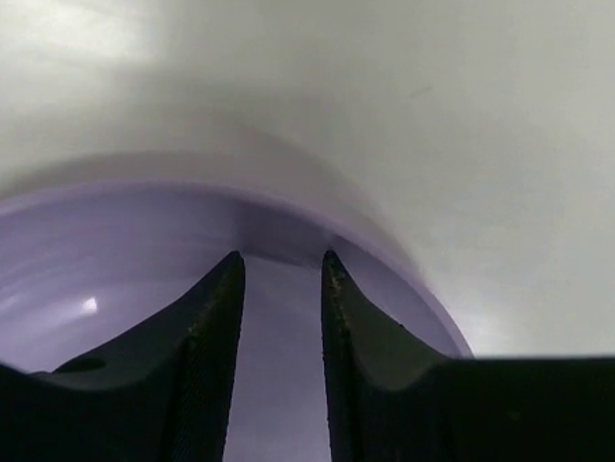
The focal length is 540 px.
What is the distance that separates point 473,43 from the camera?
0.138m

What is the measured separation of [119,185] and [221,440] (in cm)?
6.6

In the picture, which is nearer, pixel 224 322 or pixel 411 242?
pixel 224 322

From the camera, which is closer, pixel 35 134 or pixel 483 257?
pixel 35 134

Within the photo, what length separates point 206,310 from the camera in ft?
0.330

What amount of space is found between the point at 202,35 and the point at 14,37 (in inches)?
1.68

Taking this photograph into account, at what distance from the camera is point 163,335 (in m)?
0.089

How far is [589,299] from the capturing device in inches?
6.91

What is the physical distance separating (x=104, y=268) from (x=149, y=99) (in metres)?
0.046

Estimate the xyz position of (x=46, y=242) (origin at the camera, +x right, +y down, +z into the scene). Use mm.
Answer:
(-66, 3, 137)

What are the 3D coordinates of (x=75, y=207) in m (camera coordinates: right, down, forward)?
(-0.058, -0.006, 0.134)

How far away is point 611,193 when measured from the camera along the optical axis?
162 mm

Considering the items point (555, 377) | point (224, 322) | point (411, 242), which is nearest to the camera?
point (555, 377)

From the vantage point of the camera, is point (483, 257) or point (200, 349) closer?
point (200, 349)

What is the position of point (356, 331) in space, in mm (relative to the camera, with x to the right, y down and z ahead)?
(8, 17, 91)

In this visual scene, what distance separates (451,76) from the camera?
5.53 inches

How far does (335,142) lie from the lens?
0.143m

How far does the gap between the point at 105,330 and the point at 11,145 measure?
0.055 metres

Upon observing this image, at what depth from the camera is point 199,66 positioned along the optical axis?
0.425 ft

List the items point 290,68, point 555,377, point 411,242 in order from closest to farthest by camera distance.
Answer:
point 555,377 < point 290,68 < point 411,242

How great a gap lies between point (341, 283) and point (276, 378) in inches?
2.32

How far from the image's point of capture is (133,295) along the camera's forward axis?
148 mm

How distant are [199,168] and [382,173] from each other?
0.162ft
